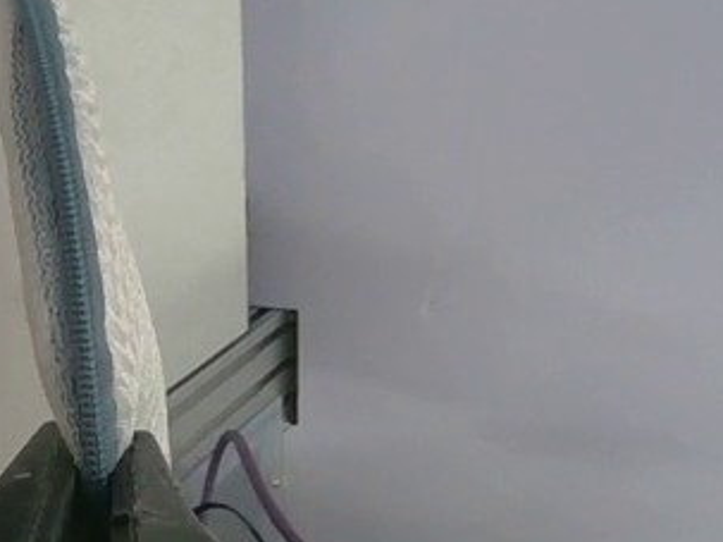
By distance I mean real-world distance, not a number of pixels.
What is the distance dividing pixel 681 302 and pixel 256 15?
0.324 meters

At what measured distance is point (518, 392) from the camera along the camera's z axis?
2.392ft

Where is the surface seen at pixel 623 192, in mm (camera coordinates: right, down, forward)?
(152, -46, 668)

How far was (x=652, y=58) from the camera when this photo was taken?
2.101 ft

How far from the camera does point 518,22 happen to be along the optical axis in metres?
0.657

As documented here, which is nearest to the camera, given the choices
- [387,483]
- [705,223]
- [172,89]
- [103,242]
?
[103,242]

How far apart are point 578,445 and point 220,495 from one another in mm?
242

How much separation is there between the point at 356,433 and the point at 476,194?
204 millimetres

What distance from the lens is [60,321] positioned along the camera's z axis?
126mm

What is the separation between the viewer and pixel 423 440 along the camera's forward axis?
2.514 ft

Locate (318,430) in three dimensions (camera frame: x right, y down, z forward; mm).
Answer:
(-34, 122, 794)

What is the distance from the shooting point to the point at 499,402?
737 mm

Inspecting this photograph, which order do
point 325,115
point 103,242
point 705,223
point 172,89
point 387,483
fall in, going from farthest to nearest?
point 387,483 > point 325,115 > point 705,223 > point 172,89 > point 103,242

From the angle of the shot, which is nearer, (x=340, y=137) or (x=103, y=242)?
(x=103, y=242)

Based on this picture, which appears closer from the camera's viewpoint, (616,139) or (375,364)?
(616,139)

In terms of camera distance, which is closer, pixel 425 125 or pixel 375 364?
pixel 425 125

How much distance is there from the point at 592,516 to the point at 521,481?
0.051 metres

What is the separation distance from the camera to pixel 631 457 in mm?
716

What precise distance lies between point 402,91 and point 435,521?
12.39 inches

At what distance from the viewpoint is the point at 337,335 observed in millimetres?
764

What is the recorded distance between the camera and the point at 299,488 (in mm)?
815

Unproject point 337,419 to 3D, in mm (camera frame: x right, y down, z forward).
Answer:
(-20, 111, 786)

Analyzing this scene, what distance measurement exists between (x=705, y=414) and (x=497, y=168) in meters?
0.199
